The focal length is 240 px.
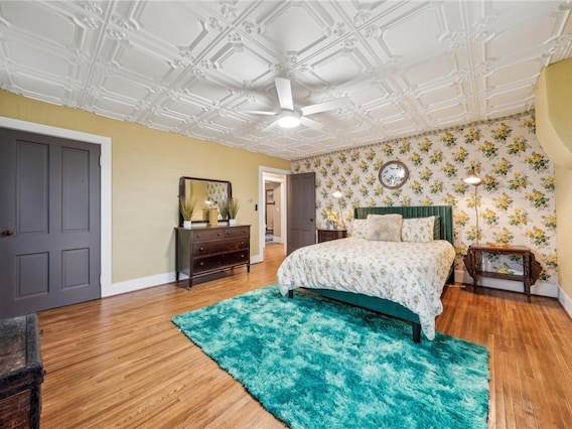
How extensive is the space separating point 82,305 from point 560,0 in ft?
17.8

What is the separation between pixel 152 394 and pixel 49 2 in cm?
271

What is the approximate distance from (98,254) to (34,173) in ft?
4.01

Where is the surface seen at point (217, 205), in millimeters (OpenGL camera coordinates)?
(-1351, 164, -4783)

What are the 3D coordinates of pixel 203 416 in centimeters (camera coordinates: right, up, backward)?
(-50, -124, -148)

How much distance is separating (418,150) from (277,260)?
384 centimetres

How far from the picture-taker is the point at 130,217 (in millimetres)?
3800

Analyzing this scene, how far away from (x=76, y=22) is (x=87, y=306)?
10.2 ft

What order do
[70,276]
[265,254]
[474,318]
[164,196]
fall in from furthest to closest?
[265,254], [164,196], [70,276], [474,318]

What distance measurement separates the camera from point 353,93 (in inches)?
110

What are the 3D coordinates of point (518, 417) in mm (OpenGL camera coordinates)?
(1384, -1210, -1412)

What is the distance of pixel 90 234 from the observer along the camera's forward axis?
3.38 meters

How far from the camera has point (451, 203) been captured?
4074mm

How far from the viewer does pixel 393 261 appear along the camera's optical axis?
2.52 meters

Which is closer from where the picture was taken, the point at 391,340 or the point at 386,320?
the point at 391,340

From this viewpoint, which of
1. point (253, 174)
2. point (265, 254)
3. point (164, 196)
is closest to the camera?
point (164, 196)

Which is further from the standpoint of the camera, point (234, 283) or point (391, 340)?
point (234, 283)

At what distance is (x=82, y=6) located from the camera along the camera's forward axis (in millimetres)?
1659

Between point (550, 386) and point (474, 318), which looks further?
point (474, 318)

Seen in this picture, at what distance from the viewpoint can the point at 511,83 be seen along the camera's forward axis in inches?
103

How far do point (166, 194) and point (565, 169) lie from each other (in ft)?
18.1

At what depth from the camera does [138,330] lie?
8.30ft

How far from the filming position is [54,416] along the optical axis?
1.49 metres
